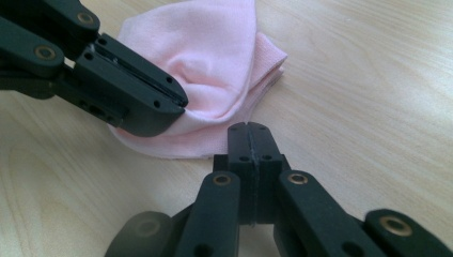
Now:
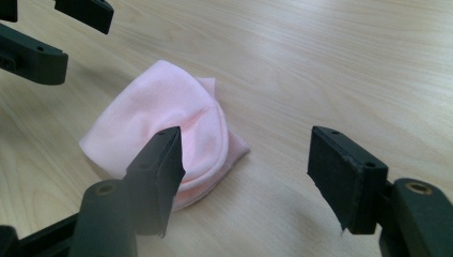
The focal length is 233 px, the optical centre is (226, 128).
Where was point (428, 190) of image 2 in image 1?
on the gripper
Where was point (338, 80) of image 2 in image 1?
[383, 43]
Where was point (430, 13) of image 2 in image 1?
out of view
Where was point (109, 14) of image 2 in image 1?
out of view
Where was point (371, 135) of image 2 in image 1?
[424, 109]
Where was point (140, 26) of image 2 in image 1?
out of view
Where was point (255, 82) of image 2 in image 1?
[283, 39]
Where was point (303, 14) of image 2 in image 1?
out of view
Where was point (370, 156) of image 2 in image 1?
on the gripper
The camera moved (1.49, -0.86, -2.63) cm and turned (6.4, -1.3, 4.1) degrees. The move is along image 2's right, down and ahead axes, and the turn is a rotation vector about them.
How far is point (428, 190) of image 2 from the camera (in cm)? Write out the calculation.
In image 1: it moves with the camera, so can't triangulate
Depth by eye ≈ 6.0 cm
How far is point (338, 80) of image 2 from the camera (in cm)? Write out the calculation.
In image 1: (383, 43)
Lens distortion: small
With the camera's turn undone = (383, 43) rotated by (-6.4, 1.3, -4.1) degrees = (379, 60)
Shift in x = 379 - 338 = 41 px
Pixels from centre = 379 - 226 = 153 px
Depth = (focal length * move right - pixels from centre * move ahead) / shift = (233 * 1.49 - 153 * (-2.63)) / 41 = (347.17 - (-402.39)) / 41 = 749.56 / 41 = 18.3 cm
